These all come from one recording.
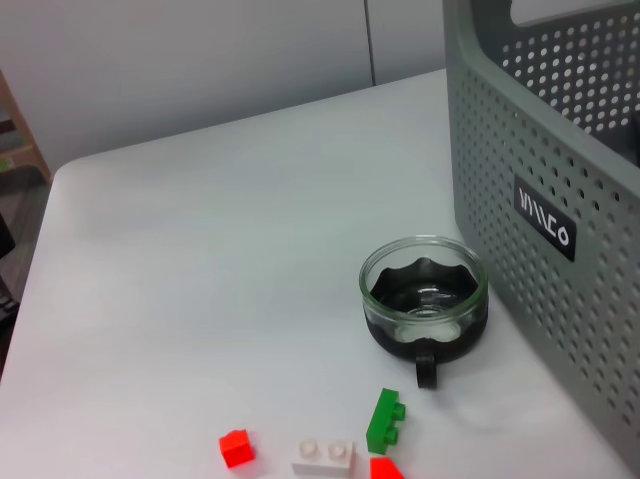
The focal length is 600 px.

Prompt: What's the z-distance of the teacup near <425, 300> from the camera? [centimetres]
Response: 39.4

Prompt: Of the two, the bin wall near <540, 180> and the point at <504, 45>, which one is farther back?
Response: point at <504, 45>

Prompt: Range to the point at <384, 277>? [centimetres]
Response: 38.5

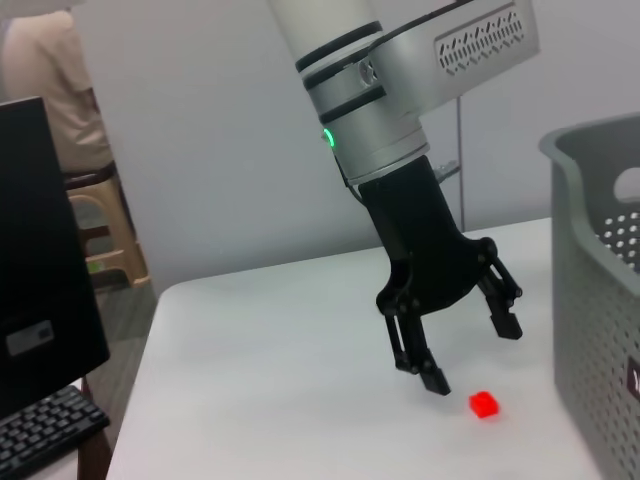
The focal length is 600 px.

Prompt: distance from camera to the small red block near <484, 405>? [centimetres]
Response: 44.7

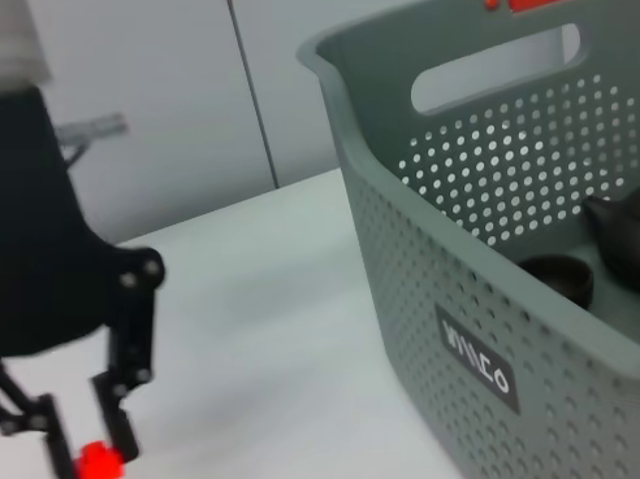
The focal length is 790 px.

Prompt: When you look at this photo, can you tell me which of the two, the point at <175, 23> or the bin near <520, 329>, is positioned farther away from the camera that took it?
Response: point at <175, 23>

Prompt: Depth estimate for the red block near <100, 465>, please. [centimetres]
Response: 35.5

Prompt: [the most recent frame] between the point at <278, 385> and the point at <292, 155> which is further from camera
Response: point at <292, 155>

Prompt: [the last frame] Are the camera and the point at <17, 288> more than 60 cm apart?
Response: nope

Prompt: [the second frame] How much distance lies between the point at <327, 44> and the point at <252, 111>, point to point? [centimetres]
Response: 33.2

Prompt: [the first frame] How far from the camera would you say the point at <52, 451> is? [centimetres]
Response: 35.9

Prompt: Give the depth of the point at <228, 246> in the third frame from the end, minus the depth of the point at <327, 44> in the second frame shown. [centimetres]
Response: 14.0

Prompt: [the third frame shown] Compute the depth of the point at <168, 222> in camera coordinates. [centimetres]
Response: 72.0

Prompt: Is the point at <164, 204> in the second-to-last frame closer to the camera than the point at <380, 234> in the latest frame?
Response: nope

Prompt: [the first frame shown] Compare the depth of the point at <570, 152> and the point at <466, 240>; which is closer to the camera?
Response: point at <570, 152>

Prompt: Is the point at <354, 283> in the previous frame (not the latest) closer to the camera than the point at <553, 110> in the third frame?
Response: nope

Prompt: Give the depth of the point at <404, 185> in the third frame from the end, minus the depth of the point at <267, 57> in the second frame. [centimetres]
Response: -12.8

